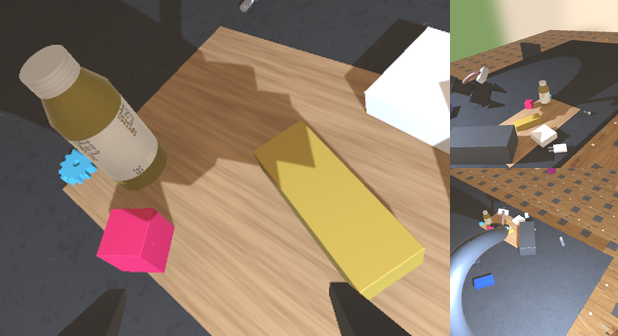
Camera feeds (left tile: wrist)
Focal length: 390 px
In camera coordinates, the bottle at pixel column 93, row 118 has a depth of 0.232 metres.
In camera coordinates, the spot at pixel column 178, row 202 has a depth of 0.273 metres.
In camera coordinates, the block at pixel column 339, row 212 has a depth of 0.205 metres.
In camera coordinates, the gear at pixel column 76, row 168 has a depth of 0.317 metres.
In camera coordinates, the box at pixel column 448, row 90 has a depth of 0.220 metres.
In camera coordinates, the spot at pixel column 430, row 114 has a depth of 0.216 metres.
